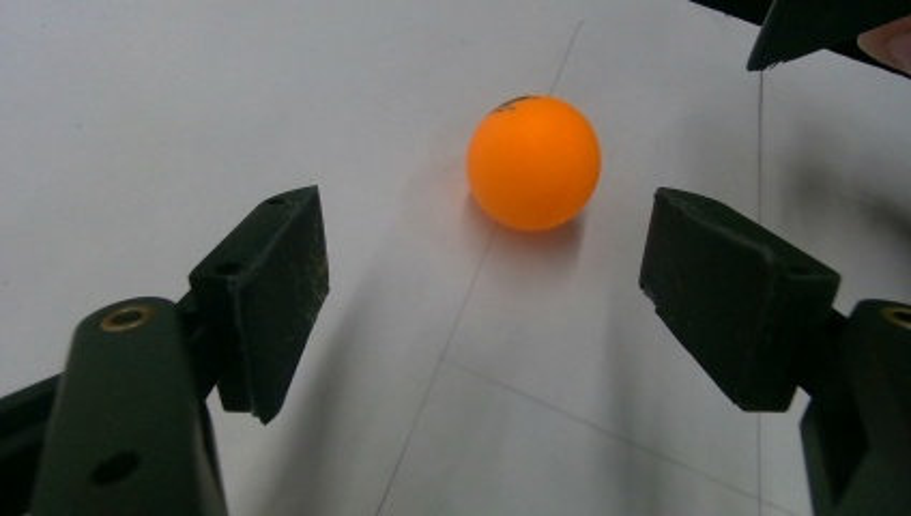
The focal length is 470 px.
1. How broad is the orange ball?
3.8 cm.
